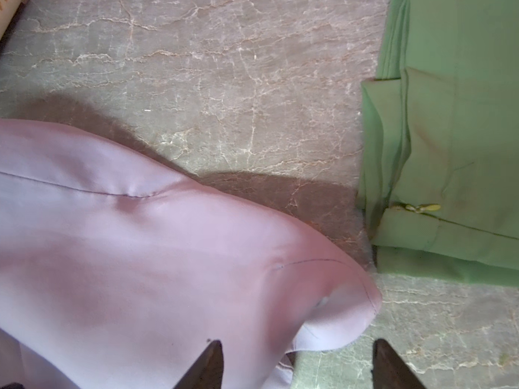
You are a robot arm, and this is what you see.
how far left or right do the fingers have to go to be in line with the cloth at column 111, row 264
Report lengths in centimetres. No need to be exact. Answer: Left: 15 centimetres
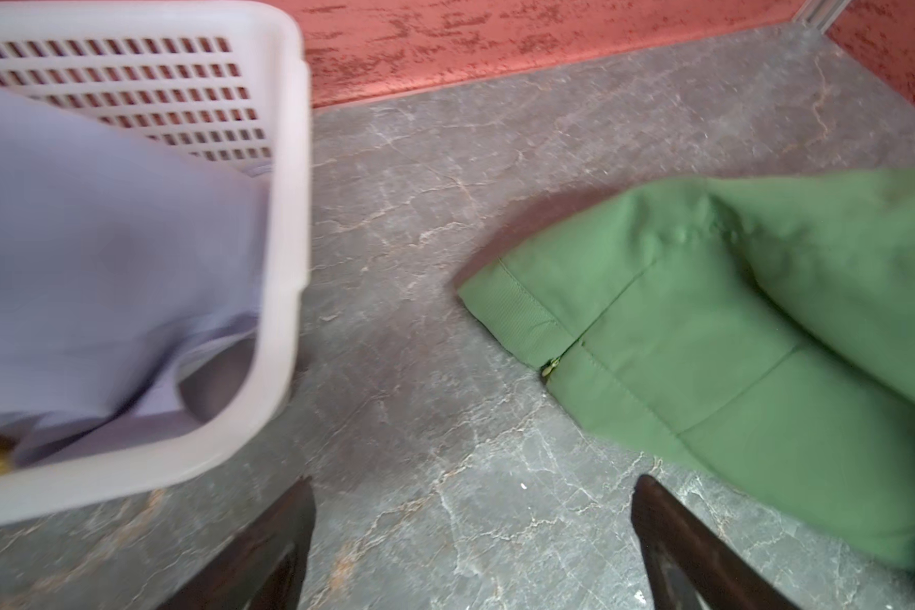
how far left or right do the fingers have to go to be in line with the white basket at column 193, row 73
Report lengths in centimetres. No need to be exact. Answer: Left: 19 centimetres
